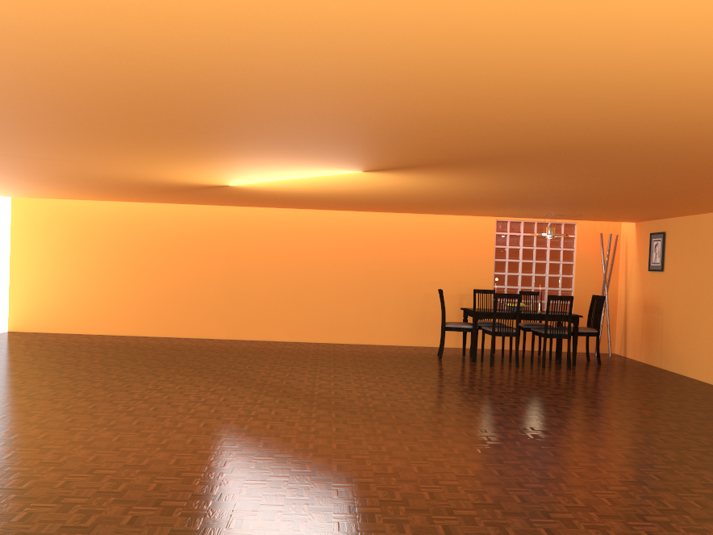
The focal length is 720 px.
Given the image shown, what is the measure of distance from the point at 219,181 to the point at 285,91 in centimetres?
341

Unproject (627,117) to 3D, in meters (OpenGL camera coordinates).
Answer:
(1.13, 0.63, -3.02)

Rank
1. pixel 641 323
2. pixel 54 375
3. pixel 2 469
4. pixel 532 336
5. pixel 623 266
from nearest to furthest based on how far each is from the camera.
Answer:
pixel 2 469, pixel 54 375, pixel 532 336, pixel 641 323, pixel 623 266

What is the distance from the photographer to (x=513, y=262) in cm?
950

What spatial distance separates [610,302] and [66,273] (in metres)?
7.15

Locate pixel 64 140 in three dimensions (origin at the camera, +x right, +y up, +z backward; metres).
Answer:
(-1.71, 0.74, -4.20)

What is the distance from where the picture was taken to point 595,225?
9.52m

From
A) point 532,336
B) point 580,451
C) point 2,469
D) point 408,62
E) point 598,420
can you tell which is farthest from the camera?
point 532,336

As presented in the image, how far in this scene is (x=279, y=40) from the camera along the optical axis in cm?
214

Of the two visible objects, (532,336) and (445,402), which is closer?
(445,402)

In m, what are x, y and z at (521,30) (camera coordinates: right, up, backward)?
(0.45, 0.65, -1.97)

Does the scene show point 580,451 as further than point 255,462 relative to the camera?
Yes

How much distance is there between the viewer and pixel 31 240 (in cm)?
923

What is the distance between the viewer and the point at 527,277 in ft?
31.2

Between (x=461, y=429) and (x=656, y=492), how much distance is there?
4.65ft

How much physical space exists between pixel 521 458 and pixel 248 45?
9.26 ft

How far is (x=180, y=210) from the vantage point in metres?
9.31

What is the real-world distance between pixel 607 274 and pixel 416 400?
16.2ft

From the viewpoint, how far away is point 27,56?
240 centimetres

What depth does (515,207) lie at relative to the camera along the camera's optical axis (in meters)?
7.58

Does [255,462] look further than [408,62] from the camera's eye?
Yes

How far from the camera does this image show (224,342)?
8993mm

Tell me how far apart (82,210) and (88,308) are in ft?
4.21
